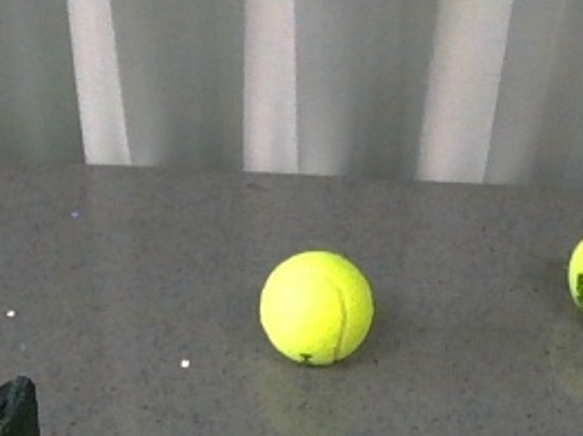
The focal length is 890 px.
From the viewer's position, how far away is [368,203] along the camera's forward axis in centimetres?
71.3

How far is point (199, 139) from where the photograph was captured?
76.0 cm

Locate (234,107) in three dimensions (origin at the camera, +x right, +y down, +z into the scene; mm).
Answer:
(-46, -91, 736)

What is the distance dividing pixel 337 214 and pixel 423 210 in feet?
0.23

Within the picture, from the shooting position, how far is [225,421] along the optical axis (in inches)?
19.38

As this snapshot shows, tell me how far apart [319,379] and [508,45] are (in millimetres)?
310

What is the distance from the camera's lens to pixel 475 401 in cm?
51.4

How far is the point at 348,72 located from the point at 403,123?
0.07 meters

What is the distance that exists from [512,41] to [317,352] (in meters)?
0.30

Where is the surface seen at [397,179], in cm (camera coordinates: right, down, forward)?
(9.1, -3.3, 76.1)

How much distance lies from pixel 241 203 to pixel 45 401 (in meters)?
0.25

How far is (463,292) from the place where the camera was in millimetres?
611

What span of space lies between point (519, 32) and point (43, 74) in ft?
1.26

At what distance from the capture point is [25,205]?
27.05 inches

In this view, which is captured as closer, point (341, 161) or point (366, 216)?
point (366, 216)

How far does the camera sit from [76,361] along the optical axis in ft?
1.75

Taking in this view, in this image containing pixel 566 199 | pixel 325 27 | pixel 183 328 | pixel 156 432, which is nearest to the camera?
pixel 156 432

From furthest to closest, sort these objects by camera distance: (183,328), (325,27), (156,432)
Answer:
(325,27), (183,328), (156,432)

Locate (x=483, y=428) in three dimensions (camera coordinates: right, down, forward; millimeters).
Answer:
(109, 119, 496)

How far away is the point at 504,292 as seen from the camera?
61.3cm

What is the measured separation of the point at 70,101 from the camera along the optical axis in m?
0.74

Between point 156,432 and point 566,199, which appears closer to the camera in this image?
point 156,432

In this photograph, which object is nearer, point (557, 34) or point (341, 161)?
point (557, 34)
